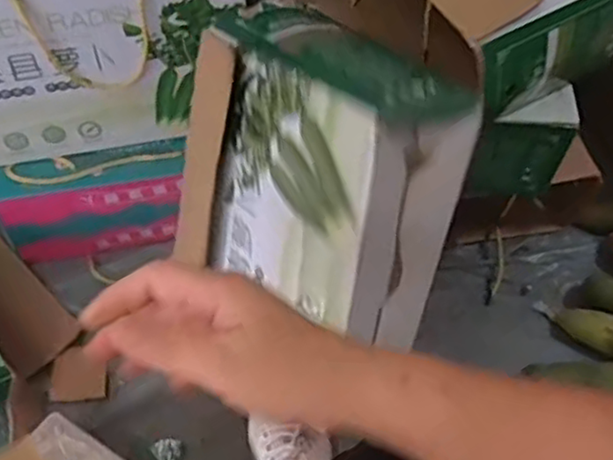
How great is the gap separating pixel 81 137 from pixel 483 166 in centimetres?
51.2

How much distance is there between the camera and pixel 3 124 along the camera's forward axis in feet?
2.779

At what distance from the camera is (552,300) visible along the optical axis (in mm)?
952

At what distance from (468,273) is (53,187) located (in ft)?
1.915

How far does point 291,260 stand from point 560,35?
0.364 metres

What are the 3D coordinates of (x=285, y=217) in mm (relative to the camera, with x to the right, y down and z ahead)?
(-20, -12, 656)

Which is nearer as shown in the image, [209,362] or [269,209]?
[209,362]

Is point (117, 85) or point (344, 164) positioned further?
point (117, 85)

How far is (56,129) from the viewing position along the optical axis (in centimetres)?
86.8

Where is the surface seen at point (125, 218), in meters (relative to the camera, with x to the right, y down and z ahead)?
(-0.243, -0.015, 0.932)

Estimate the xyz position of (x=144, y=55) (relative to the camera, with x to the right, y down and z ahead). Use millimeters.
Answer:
(-188, -203, 806)

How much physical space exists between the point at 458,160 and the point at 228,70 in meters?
0.241

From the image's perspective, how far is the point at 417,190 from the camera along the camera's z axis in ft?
2.054

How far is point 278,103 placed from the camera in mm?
630

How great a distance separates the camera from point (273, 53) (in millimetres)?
636

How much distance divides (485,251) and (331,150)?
0.520 m

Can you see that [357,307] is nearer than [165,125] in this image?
Yes

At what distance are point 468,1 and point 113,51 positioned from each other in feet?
1.326

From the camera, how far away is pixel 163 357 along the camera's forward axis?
308mm

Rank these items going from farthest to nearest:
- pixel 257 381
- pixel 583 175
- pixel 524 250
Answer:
1. pixel 524 250
2. pixel 583 175
3. pixel 257 381

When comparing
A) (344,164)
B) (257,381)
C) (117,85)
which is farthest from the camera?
(117,85)

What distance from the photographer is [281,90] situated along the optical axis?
623 mm

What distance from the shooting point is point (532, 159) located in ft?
2.751
